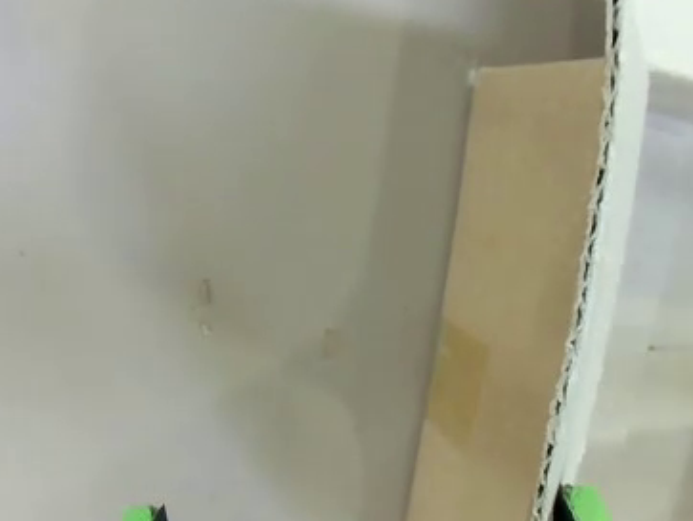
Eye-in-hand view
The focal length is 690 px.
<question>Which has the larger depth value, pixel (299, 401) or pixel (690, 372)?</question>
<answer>Pixel (690, 372)</answer>
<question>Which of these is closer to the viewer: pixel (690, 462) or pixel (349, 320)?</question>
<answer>Pixel (349, 320)</answer>
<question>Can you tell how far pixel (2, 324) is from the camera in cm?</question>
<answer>Around 24.3 centimeters</answer>
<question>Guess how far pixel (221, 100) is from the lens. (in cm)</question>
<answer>Around 25.7 centimeters</answer>
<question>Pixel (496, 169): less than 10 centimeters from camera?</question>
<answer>No</answer>
